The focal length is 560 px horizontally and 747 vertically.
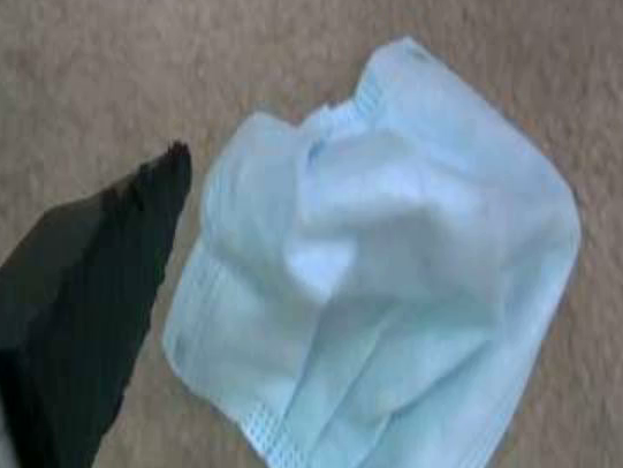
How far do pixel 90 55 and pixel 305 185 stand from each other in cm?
11.8

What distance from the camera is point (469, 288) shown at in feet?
0.427

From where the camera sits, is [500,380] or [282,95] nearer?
[500,380]

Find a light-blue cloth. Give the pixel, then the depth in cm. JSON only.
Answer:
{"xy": [375, 270], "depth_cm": 12.7}

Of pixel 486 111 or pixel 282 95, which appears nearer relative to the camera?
pixel 486 111

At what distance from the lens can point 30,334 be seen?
0.075 m

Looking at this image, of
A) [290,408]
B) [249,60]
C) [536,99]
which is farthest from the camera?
[249,60]

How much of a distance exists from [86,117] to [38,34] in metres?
0.035

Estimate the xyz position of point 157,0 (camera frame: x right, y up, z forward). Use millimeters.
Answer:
(-55, 64, 206)

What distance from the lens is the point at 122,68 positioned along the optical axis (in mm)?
201

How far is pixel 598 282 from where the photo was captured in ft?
0.516

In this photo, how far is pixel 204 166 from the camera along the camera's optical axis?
0.187 metres

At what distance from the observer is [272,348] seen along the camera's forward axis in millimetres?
149

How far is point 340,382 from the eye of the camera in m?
0.149

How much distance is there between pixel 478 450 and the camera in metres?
0.144

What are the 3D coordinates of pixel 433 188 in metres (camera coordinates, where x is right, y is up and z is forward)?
(0.027, 0.007, 0.121)

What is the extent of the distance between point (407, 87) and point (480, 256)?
0.172ft

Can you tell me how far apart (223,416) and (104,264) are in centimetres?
8.2
